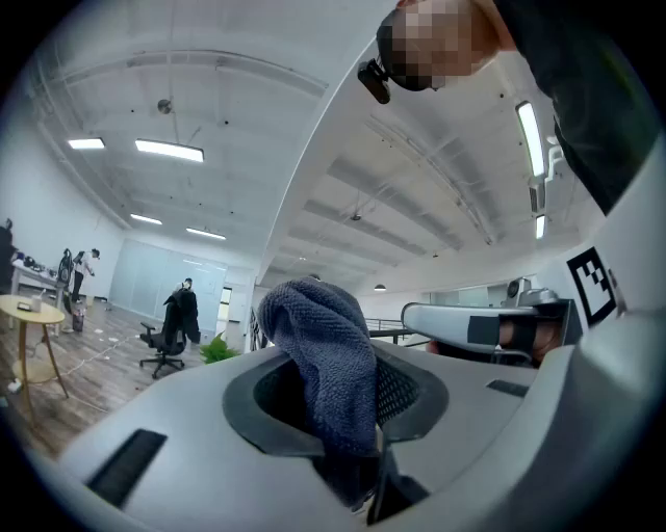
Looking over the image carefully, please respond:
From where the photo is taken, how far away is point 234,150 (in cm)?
219.3

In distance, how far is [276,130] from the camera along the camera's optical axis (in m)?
1.92

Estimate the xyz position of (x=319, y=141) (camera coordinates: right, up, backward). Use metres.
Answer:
(-0.078, 0.784, -0.846)

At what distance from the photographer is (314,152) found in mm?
921

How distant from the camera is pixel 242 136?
1.96 metres

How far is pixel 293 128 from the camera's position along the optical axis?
1.91 m

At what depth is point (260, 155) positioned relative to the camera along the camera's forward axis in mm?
2367

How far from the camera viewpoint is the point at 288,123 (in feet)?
5.96

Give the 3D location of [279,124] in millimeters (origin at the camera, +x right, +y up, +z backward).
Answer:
(-793, 2123, -1825)

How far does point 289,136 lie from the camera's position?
2.04m

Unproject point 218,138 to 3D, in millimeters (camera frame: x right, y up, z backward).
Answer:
(-1963, 2182, -1905)

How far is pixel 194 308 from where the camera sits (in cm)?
163.8
